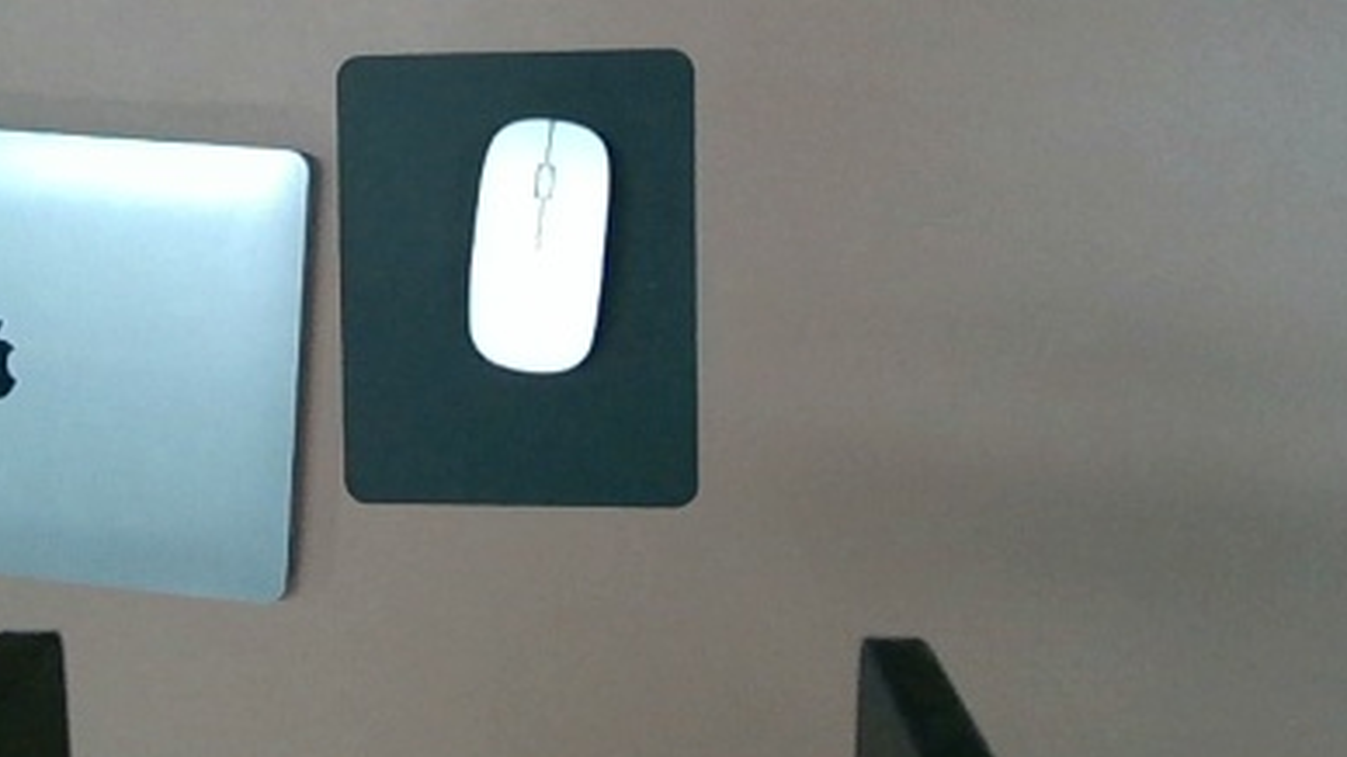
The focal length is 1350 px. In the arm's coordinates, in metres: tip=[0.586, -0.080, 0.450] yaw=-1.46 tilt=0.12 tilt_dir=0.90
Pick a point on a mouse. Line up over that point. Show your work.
Mouse: pixel (546, 175)
Spot straight below the gripper: (610, 329)
Error right in the picture ≈ -0.026 m
Error up in the picture ≈ 0.071 m
Picture right, in the arm's axes = (cos(yaw), sin(yaw)) = (cos(-1.46), sin(-1.46)) = (0.111, -0.994)
Picture up, in the arm's axes = (-sin(yaw), cos(yaw)) = (0.994, 0.111)
Move = error right × picture right + error up × picture up = -0.026 × (0.111, -0.994) + 0.071 × (0.994, 0.111) = (0.068, 0.034) m
Goal = tip + move = (0.586, -0.080) + (0.068, 0.034) = (0.654, -0.046) m
Length of the move = √(0.068² + 0.034²) = 0.076 m
Lined up before moving (within 0.02 m)? 0.076 ≥ 0.02, so no
